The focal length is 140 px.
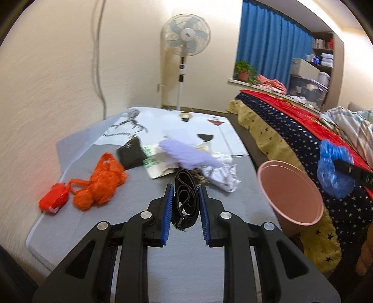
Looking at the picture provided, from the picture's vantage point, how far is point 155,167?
0.321m

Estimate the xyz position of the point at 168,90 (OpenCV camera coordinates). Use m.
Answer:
(-0.199, -0.713, 1.535)

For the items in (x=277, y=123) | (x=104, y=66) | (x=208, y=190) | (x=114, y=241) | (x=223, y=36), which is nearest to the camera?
(x=114, y=241)

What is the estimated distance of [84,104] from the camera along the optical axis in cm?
30.7

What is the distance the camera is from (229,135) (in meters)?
0.506

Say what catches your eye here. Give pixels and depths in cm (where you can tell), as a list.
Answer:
- black pouch (130, 154): 33.2 cm
- grey mat (171, 264): 15.6 cm
- red packet (52, 200)
- standing fan (185, 37): 94.3 cm
- pink bin (291, 193): 40.2 cm
- printed white sheet (163, 126): 52.9 cm

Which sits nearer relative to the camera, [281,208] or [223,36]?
[281,208]

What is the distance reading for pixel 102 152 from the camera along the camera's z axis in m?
0.344

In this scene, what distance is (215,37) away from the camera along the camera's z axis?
1.190m

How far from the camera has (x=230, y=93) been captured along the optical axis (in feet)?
5.157

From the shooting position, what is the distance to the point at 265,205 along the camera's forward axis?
0.253m

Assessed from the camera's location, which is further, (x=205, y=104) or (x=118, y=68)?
(x=205, y=104)

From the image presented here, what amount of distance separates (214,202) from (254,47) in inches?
101.95

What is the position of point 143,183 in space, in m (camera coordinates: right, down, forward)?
(-0.089, 0.064, 0.283)

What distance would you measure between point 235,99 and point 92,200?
1263 mm

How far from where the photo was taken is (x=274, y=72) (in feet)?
6.041

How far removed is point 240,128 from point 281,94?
1.134 metres

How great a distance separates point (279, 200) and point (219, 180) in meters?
0.351
